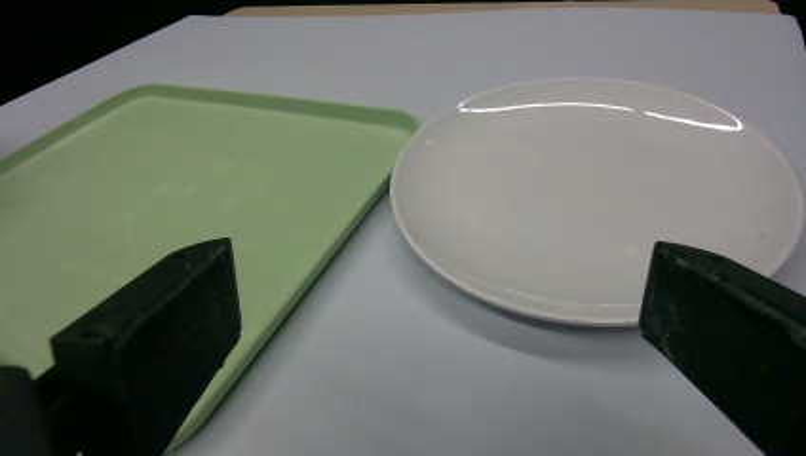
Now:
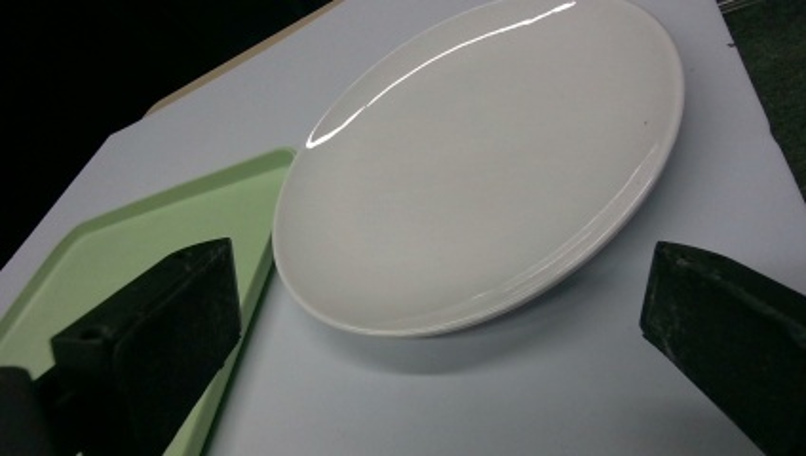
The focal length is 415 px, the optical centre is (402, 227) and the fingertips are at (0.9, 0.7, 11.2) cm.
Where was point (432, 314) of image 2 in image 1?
[522, 294]
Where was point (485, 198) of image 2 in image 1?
[594, 232]
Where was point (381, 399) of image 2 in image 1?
[462, 352]
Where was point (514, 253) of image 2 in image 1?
[610, 284]
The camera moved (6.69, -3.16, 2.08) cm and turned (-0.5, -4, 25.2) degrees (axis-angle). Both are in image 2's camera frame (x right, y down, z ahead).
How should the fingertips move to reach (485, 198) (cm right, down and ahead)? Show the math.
Same point in image 1: (594, 232)
Lens distortion: small
Corrected for the turn = (594, 232) rotated by (0.5, 4, -25.2) degrees = (612, 137)
Shift in x = 612 − 485 = 127 px
Pixels from centre = 612 − 402 = 210 px
Depth = (focal length × move right − pixels from centre × move ahead) ÷ shift = (415 × 6.69 − 210 × 2.08) ÷ 127 = (2776.35 − 436.8) ÷ 127 = 2339.55 ÷ 127 = 18.4 cm
Right of the camera = (x − centre x) × depth ÷ focal length = (485 − 402) × 18.4 ÷ 415 = 3.7 cm
Down from the camera = (y − centre y) × depth ÷ focal length = (198 − 227) × 18.4 ÷ 415 = -1.3 cm
Offset = (right, down, depth) − fingertips = (3.7, -1.3, 18.4) − (0.9, 0.7, 11.2) = (2.8, -2.0, 7.2) cm
Between the fingers? no
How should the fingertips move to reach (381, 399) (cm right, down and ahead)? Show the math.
Same point in image 1: (462, 352)
Lens distortion: small
Corrected for the turn = (462, 352) rotated by (0.5, 4, -25.2) degrees = (539, 306)
Shift in x = 539 − 381 = 158 px
Pixels from centre = 539 − 402 = 137 px
Depth = (focal length × move right − pixels from centre × move ahead) ÷ shift = (415 × 6.69 − 137 × 2.08) ÷ 158 = (2776.35 − 284.96) ÷ 158 = 2491.39 ÷ 158 = 15.8 cm
Right of the camera = (x − centre x) × depth ÷ focal length = (381 − 402) × 15.8 ÷ 415 = -0.8 cm
Down from the camera = (y − centre y) × depth ÷ focal length = (399 − 227) × 15.8 ÷ 415 = 6.5 cm
Offset = (right, down, depth) − fingertips = (-0.8, 6.5, 15.8) − (0.9, 0.7, 11.2) = (-1.7, 5.8, 4.6) cm
Between the fingers? no
